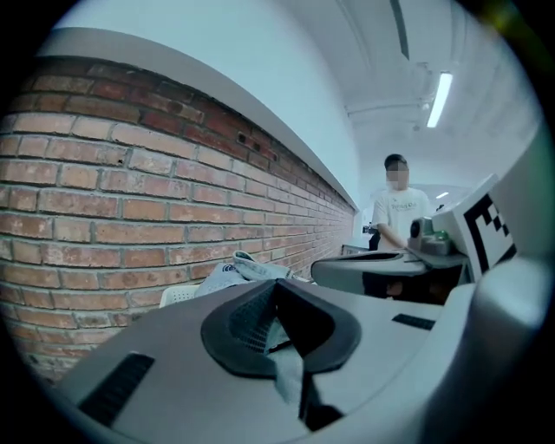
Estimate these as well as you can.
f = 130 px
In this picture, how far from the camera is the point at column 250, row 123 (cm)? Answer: 44.3
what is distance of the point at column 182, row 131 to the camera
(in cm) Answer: 27.5
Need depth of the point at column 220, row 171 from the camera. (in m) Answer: 0.385
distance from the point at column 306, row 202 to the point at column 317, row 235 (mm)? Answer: 346
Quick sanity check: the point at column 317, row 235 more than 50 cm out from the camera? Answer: Yep.
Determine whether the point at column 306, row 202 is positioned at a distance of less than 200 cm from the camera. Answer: Yep.
